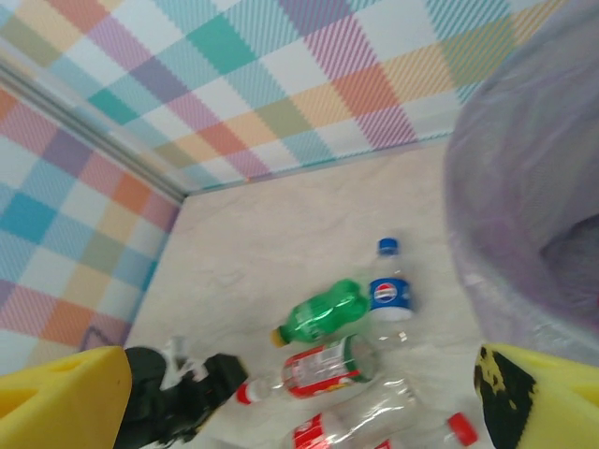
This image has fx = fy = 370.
Moving the lilac bag located at x=522, y=158 the greatest distance sideways to touch a side border, which border, right or left, would it touch?
=> left
If the photo is revealed on screen with an upward wipe, which of the red cap located at x=459, y=423 or the green bottle located at x=314, y=318 shows up first?
=> the red cap
From the camera's view, which side of the green bottle located at x=314, y=318 should you push, left or right, to slide it toward the red cap located at x=459, y=423?
=> left
Turning the photo 90 degrees so its right edge becomes the bottom, would the red cap located at x=459, y=423 be above or below the gripper?
=> below
